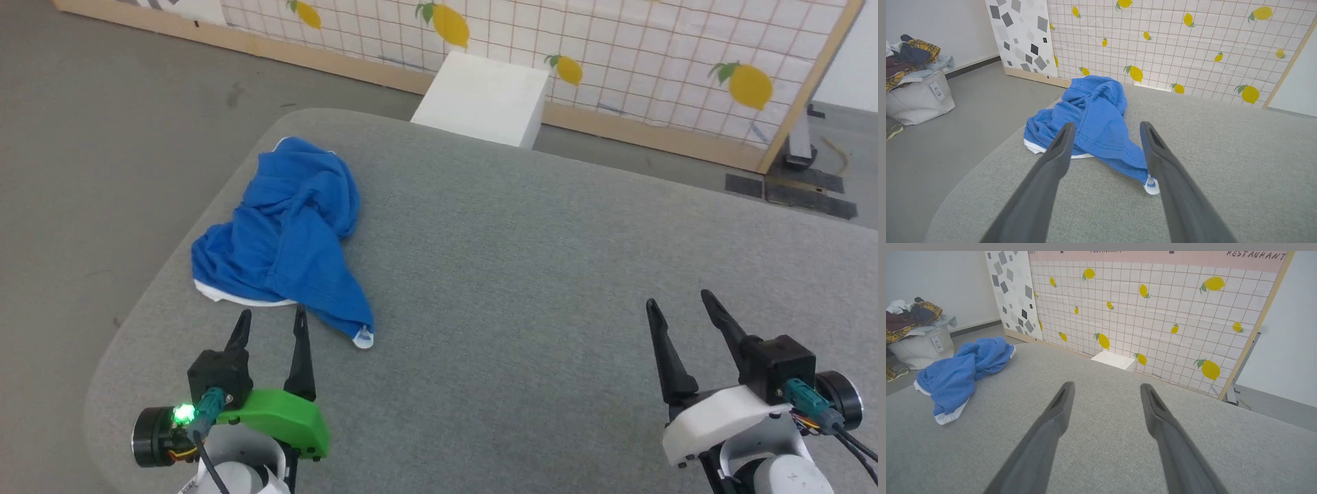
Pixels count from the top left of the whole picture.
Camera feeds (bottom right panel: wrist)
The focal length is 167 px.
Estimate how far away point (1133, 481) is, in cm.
20.3
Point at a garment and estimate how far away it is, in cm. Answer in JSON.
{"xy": [958, 377], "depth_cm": 31.6}
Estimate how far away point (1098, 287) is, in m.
0.88
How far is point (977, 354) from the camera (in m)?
0.38
